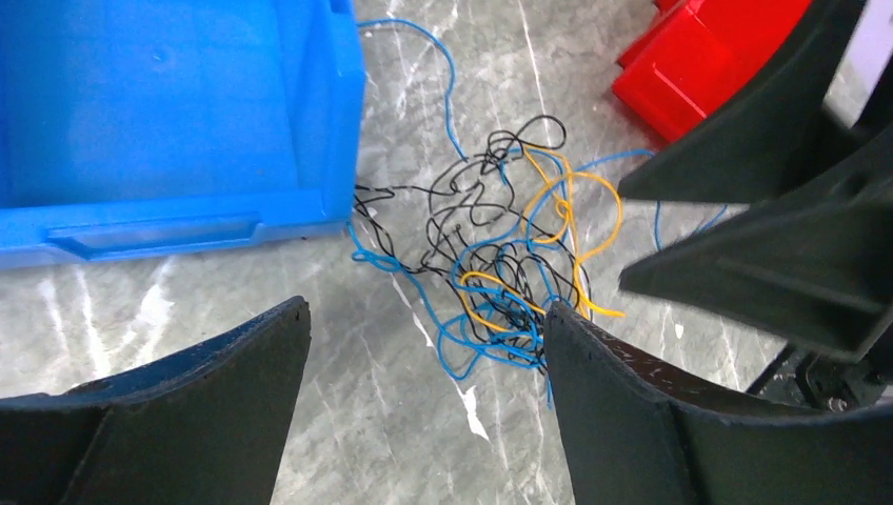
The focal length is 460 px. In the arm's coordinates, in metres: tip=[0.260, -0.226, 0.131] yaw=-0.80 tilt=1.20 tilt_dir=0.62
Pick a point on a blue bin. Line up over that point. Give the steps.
Blue bin: pixel (181, 102)
Where the gripper would land: (357, 340)
Offset right in the image ≈ -0.105 m
Offset up in the image ≈ 0.120 m
Image right, in the arm's axes = (cos(yaw), sin(yaw)) = (cos(-0.80), sin(-0.80)) = (0.697, -0.717)
Image up, in the arm's axes = (-sin(yaw), cos(yaw)) = (0.717, 0.697)
Move = offset right × image right + offset up × image up = -0.105 × (0.697, -0.717) + 0.120 × (0.717, 0.697) = (0.013, 0.159) m
Goal = tip + move = (0.260, -0.226) + (0.013, 0.159) = (0.273, -0.067) m
Distance to move = √(0.013² + 0.159²) = 0.160 m
Already lined up (within 0.02 m)? 0.160 ≥ 0.02, so no
